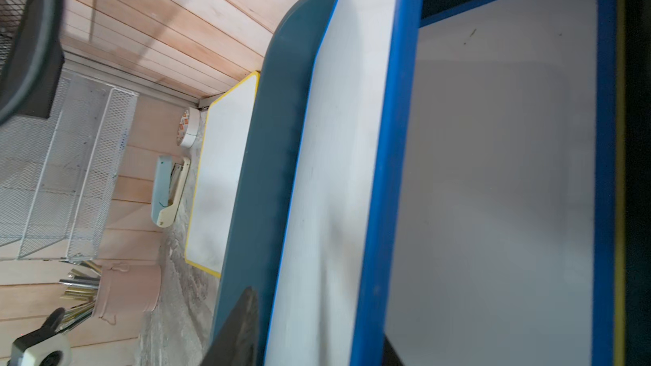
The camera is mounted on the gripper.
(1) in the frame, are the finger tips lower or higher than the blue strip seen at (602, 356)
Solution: Higher
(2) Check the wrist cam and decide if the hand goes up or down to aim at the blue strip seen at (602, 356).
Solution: Down
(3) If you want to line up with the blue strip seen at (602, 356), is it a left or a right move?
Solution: Right
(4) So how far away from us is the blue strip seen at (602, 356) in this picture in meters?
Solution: 0.109 meters
